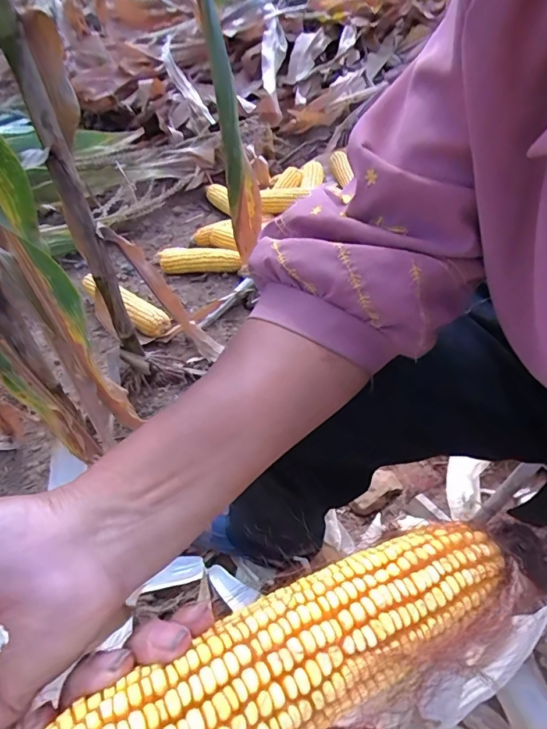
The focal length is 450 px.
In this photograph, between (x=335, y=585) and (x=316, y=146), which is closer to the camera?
(x=335, y=585)

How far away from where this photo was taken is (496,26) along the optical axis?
172 mm

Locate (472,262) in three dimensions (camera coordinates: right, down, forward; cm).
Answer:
(10.6, -5.5, 24.2)

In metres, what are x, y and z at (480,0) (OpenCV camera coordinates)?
(0.079, -0.138, 0.172)

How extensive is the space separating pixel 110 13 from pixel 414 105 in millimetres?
1528

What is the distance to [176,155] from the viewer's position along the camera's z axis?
1.252 m

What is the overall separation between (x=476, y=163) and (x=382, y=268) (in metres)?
0.062

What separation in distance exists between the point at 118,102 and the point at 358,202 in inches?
56.43

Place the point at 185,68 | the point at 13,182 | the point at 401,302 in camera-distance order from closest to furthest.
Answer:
the point at 401,302, the point at 13,182, the point at 185,68

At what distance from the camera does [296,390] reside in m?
0.238

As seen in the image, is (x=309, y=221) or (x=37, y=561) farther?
(x=309, y=221)

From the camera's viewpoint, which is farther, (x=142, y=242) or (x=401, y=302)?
(x=142, y=242)

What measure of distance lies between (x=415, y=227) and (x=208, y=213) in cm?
108.5

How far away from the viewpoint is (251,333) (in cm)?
25.7

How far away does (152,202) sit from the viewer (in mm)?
1196

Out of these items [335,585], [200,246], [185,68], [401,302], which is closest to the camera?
[335,585]

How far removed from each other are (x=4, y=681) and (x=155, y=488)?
0.267 feet

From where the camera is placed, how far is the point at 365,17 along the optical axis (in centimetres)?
149.1

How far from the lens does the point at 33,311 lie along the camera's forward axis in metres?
0.521

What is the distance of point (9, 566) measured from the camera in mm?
158

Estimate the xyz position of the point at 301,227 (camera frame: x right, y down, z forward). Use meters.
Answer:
(0.017, -0.080, 0.265)

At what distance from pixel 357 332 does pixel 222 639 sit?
6.41 inches

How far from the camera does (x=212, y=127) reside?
4.171 ft
